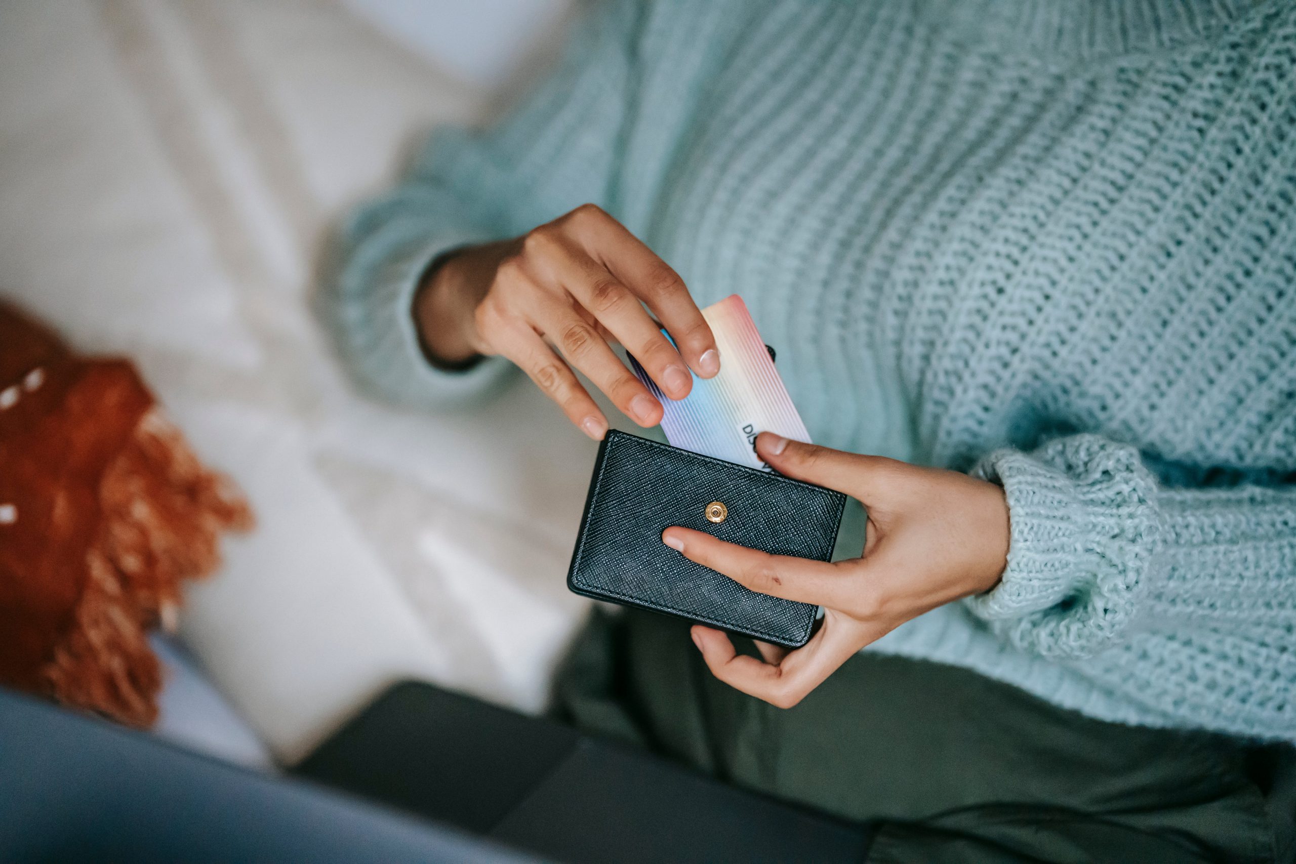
What margin of depth does the spot at (1222, 545) have over the dark leather wallet at (708, 506)?
6.5 cm.
In the actual world, the dark leather wallet at (708, 506) is how far from the pastel gradient card at (731, 394)?
4.6 cm.
Out of the spot at (1158, 10) and the pastel gradient card at (731, 394), which one is the farther away?
The spot at (1158, 10).
The spot at (1271, 583): less than 80 cm from camera? (Y/N)
Y.
The spot at (1158, 10) is how far from the spot at (1271, 583)?
30.2 cm.
Distance of the spot at (1053, 693) from the lens?
46.6 cm.
